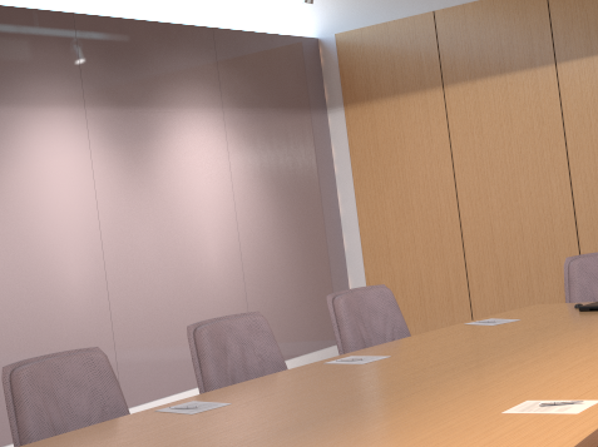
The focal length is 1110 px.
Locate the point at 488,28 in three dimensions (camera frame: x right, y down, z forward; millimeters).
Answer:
(1645, -1699, 9571)

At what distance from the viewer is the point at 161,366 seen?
8.51 m

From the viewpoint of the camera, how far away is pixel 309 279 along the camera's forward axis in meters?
10.1

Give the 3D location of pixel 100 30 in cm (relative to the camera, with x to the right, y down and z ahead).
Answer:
(-147, -144, 833)

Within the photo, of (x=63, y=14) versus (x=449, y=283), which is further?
(x=449, y=283)

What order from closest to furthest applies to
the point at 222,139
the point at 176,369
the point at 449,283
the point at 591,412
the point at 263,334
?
the point at 591,412
the point at 263,334
the point at 176,369
the point at 222,139
the point at 449,283

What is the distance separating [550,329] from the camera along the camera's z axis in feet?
15.5

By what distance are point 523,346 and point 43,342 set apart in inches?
166

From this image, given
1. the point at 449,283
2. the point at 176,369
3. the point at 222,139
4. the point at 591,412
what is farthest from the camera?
the point at 449,283

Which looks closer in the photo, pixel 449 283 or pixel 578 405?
pixel 578 405

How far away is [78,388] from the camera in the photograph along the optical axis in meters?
4.34

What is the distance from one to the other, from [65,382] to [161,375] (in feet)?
13.9

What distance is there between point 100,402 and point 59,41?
4.24 meters

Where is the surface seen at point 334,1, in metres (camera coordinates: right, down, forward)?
(0.33, -2.10, 10.50)

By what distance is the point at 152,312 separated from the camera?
8.49 m

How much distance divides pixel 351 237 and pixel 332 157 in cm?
79

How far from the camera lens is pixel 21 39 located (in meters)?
7.72

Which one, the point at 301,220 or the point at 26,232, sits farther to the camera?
the point at 301,220

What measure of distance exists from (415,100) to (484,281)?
175cm

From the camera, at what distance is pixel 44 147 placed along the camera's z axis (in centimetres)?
779

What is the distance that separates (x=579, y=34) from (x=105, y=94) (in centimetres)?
389

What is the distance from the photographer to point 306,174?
10.3 m

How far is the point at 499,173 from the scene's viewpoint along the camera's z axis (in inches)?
379
